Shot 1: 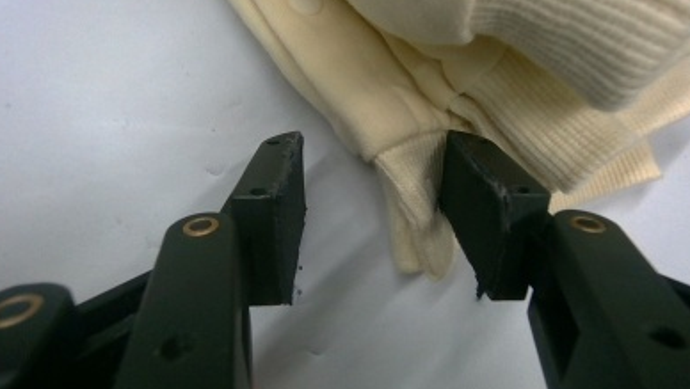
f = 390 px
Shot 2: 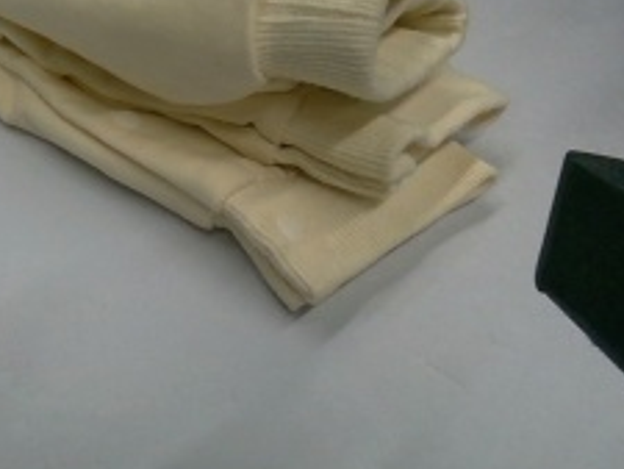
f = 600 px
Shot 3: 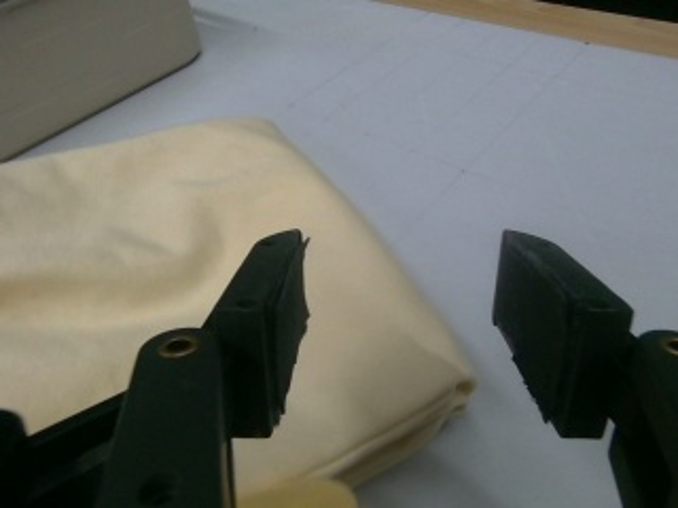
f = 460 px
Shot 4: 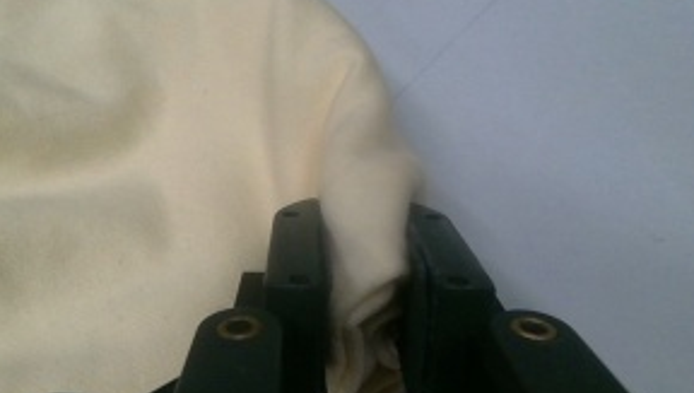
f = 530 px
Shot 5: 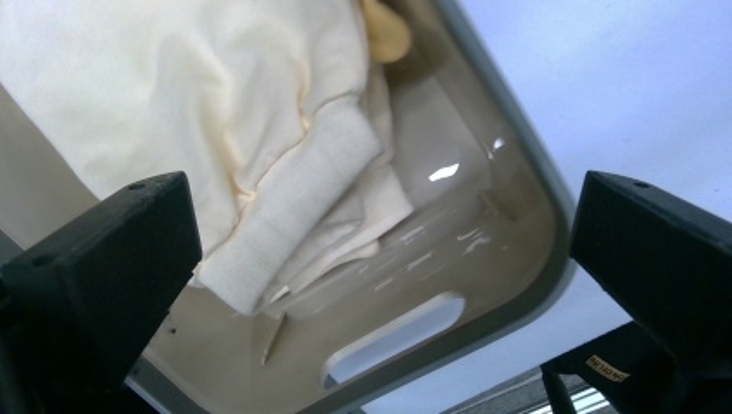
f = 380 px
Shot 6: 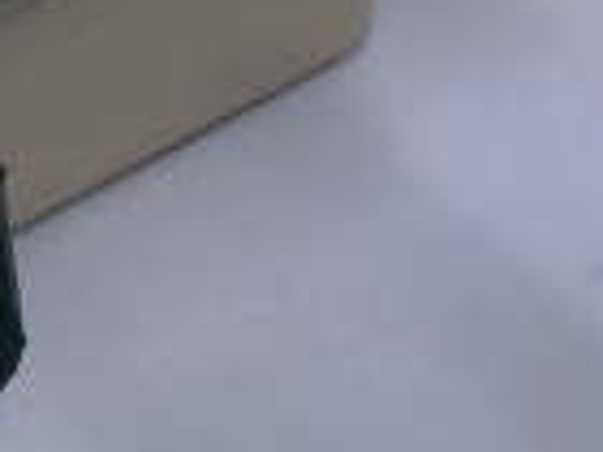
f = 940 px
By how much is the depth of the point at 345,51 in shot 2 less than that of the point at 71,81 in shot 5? 3.2 centimeters
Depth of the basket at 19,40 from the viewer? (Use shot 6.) about 21.9 centimeters
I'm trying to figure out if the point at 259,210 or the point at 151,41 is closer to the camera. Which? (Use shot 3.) the point at 259,210
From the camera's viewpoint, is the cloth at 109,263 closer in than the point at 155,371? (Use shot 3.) no
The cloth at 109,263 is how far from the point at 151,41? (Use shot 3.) about 20.8 centimeters
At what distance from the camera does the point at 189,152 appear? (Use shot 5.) about 16.8 centimeters
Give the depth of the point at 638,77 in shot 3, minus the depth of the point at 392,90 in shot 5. 6.0 centimeters
